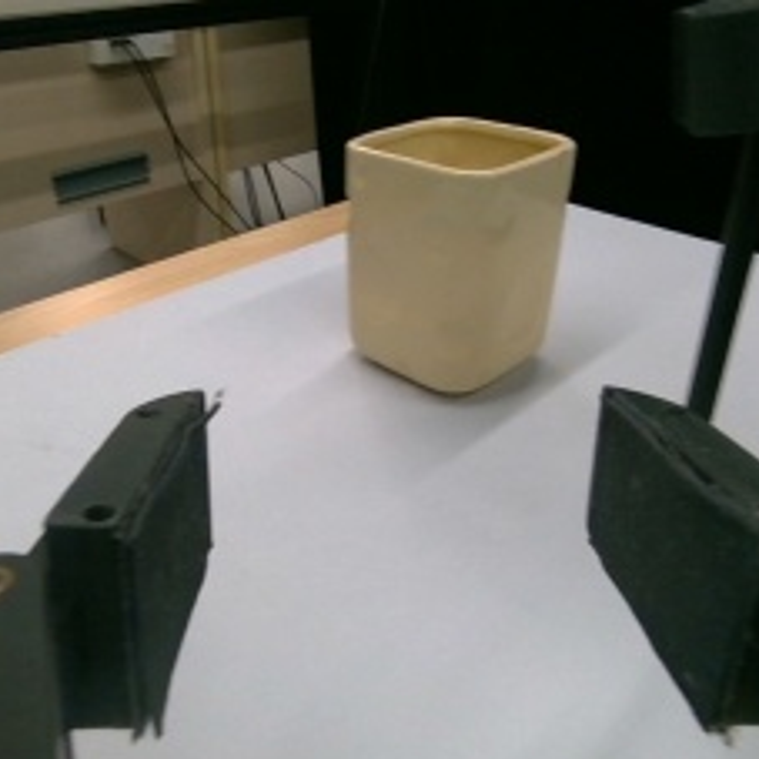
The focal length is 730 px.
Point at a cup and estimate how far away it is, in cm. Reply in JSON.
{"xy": [456, 252], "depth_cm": 30.2}
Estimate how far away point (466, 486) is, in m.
0.29
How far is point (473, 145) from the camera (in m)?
0.36
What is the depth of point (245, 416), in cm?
34.0
